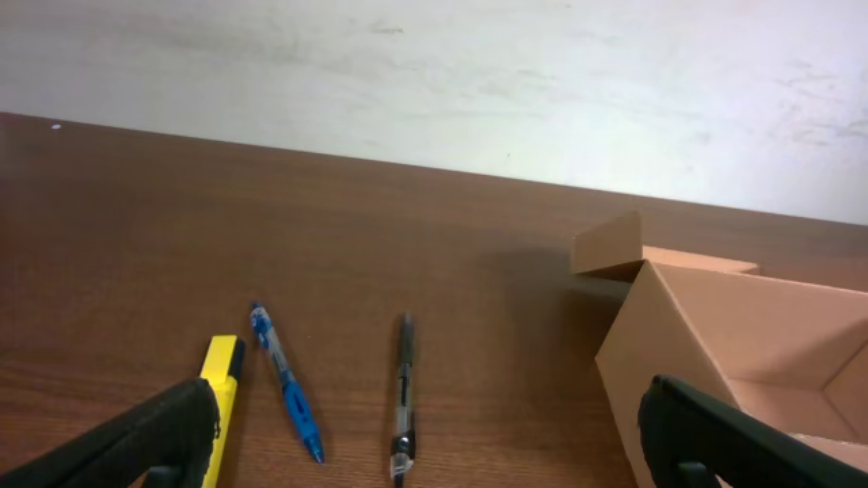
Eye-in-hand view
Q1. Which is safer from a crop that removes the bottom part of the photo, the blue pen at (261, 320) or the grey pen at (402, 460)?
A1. the blue pen

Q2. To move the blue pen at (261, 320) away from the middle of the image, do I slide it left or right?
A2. left

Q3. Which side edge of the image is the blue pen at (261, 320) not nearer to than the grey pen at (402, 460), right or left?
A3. right

